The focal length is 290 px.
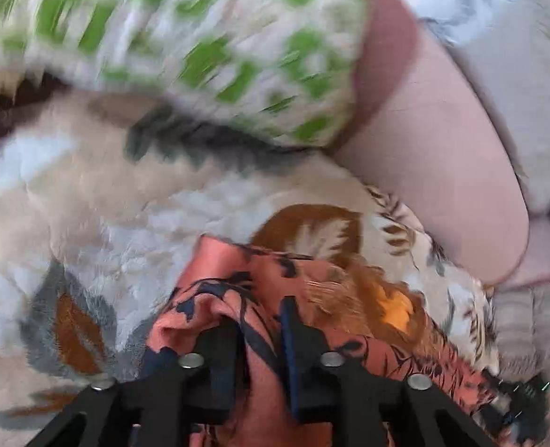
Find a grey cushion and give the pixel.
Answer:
[531,72]

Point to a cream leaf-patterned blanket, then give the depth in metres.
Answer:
(47,213), 0.130 metres

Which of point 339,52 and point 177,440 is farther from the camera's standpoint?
point 339,52

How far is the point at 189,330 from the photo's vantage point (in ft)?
0.344

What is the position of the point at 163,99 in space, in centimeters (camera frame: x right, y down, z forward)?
(-7.2, -8.2, 16.7)

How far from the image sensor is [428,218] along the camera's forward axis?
1.457ft

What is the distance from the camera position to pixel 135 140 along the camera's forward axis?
0.176 metres

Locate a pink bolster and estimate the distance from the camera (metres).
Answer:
(437,152), 0.361 metres

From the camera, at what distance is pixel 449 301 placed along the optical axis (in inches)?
16.96

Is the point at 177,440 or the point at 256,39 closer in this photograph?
the point at 177,440

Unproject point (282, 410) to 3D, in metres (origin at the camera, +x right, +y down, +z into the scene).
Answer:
(0.004, 0.062, 0.081)

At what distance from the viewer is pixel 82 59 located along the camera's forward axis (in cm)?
11.9

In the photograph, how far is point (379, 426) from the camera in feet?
0.171

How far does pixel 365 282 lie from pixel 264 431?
8.34 inches

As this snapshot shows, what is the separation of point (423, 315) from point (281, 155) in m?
0.270

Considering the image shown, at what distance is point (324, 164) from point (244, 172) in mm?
129

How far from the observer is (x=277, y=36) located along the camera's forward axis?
0.473 feet

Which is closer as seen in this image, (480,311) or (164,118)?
(164,118)

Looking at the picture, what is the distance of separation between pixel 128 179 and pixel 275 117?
10.7 cm

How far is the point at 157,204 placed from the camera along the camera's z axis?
17.8cm
